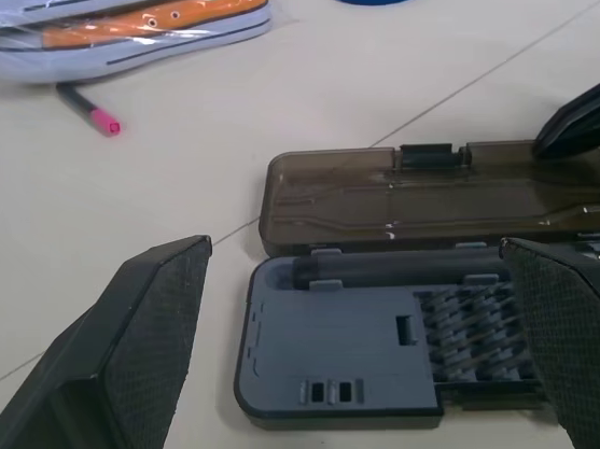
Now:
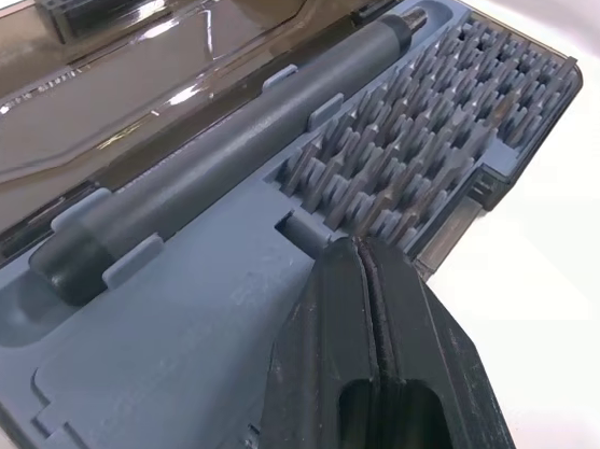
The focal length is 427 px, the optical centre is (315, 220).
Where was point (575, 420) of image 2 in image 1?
out of view
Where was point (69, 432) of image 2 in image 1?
moved
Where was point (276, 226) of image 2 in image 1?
moved
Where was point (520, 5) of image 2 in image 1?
out of view
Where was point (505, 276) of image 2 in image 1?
out of view
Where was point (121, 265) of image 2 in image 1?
moved
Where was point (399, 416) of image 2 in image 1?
on the gripper
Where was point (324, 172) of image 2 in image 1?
moved
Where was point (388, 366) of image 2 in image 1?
on the gripper
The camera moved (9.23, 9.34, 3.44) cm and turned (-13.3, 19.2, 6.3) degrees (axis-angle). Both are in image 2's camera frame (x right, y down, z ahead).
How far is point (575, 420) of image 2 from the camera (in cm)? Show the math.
Same point in image 1: out of view, so can't triangulate
Estimated depth ≈ 10.4 cm
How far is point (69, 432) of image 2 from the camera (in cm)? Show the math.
Same point in image 1: it moved, so can't triangulate
Estimated depth ≈ 8.4 cm
